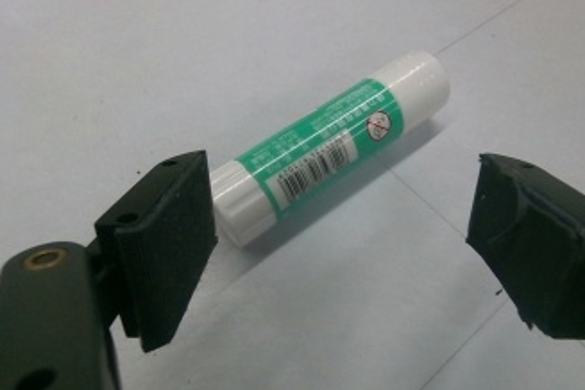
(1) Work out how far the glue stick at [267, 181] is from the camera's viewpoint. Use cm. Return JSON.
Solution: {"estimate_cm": 11.9}
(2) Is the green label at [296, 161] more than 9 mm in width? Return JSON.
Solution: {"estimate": true}
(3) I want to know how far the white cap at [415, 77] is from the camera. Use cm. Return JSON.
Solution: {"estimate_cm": 14.0}
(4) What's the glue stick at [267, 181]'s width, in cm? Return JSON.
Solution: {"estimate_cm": 2.2}
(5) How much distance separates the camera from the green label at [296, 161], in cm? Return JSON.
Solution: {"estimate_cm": 12.2}
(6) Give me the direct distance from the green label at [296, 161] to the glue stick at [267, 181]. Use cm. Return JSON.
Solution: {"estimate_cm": 1.1}
